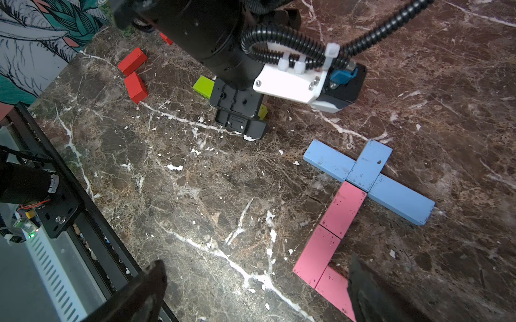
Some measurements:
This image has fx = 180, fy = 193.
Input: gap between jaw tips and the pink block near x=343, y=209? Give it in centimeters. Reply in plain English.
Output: roughly 16.3 cm
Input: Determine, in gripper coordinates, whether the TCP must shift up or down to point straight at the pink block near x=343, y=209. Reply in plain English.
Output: Move down.
